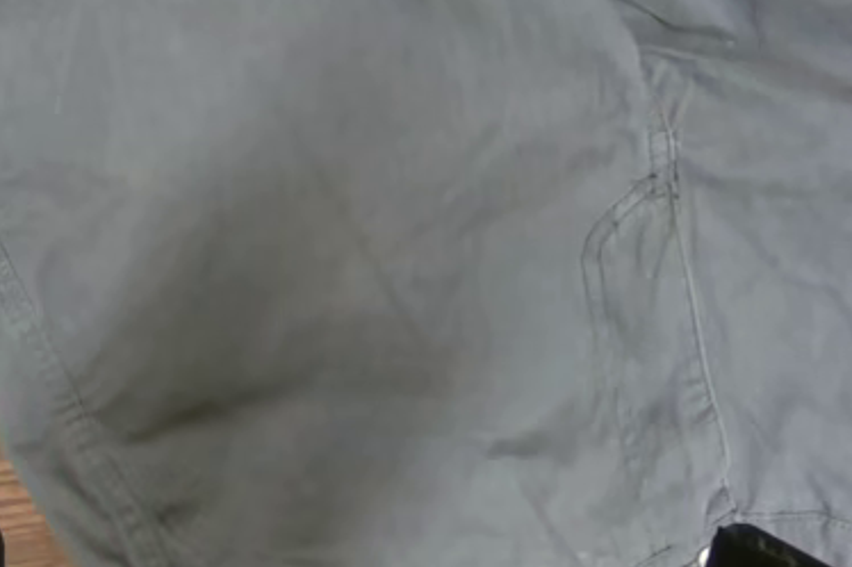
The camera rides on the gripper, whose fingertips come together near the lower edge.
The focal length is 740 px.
The grey cloth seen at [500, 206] on the left side of the tool? Yes or no? -> No.
How far ahead of the fingertips, along the gripper's axis, is the grey cloth? -> Approximately 24.9 cm.
